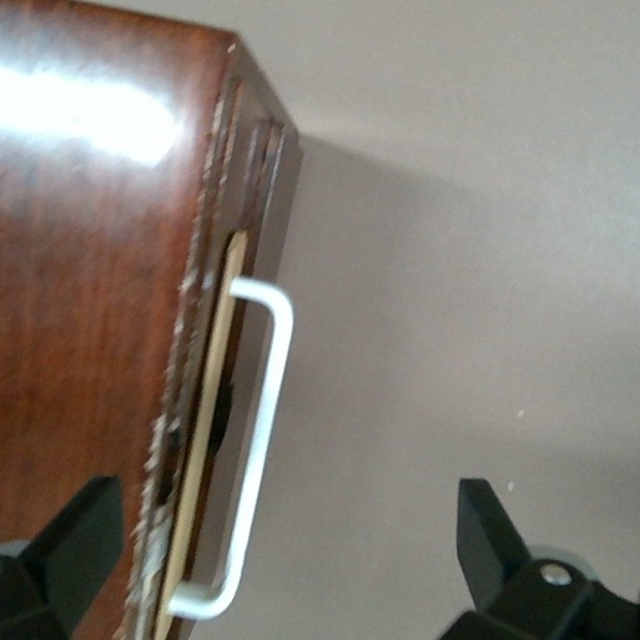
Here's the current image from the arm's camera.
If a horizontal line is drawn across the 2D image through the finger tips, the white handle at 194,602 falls below it.
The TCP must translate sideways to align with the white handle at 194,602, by 5.3 cm left.
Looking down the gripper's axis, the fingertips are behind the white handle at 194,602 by 10.0 cm.
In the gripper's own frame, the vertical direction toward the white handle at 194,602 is down.
